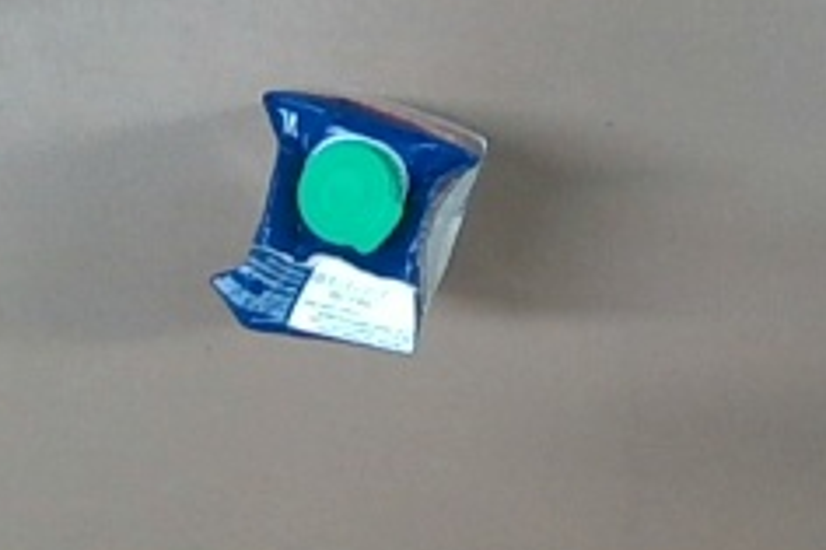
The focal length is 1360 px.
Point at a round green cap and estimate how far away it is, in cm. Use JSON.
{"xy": [351, 176], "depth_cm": 40.8}
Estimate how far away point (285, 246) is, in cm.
41.5
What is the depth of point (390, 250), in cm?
41.2
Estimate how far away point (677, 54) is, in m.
0.60
